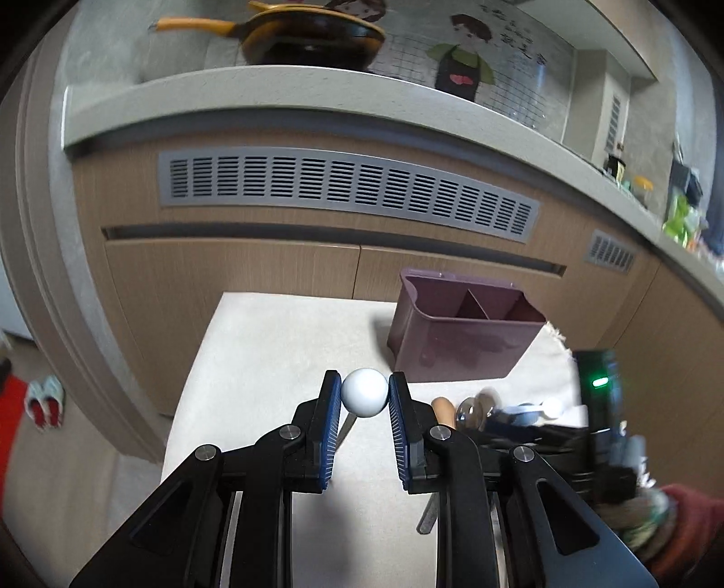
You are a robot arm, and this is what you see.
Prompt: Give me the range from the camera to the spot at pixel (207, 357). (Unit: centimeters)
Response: 29.2 cm

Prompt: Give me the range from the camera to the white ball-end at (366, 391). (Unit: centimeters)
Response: 11.1 cm

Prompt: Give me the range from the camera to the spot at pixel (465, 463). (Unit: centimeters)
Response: 6.2 cm

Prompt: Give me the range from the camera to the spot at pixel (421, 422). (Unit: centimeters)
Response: 8.6 cm

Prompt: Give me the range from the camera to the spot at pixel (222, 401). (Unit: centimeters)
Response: 25.4 cm

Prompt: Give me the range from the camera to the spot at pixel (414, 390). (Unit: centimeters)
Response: 32.0 cm

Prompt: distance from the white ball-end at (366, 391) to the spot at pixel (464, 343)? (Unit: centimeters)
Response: 21.3 cm

